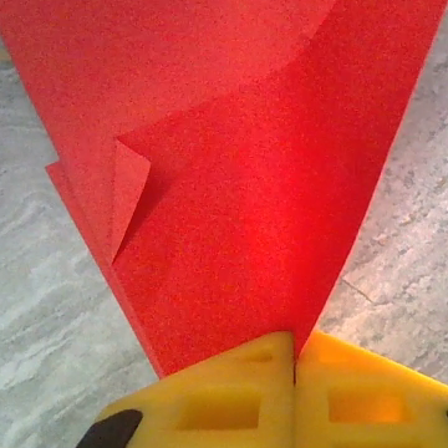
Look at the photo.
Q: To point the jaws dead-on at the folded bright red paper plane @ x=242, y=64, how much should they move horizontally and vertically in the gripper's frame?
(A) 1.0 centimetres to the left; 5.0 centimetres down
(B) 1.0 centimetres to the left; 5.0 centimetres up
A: B
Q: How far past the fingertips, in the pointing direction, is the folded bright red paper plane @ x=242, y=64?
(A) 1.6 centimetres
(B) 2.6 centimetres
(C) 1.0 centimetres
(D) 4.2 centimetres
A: B
